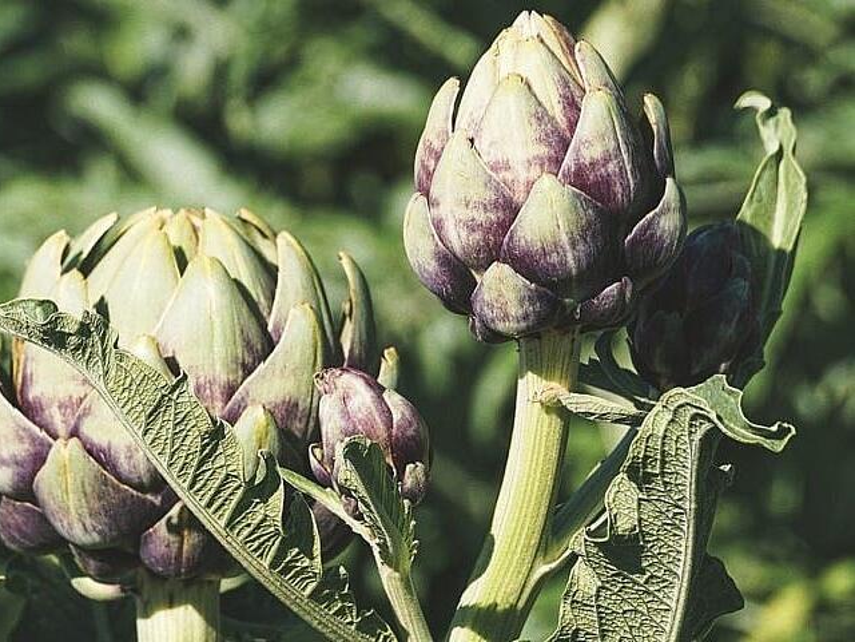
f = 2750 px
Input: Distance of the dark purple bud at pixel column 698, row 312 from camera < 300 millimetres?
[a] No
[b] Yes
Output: a
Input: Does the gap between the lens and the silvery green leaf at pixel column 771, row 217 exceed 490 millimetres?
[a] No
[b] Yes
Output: b
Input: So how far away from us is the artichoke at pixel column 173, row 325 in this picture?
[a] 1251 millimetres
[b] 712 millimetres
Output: b
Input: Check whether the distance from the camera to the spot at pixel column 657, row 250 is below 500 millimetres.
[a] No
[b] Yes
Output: a
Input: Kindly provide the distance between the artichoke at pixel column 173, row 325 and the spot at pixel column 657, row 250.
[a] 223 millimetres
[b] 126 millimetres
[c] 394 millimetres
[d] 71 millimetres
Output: b
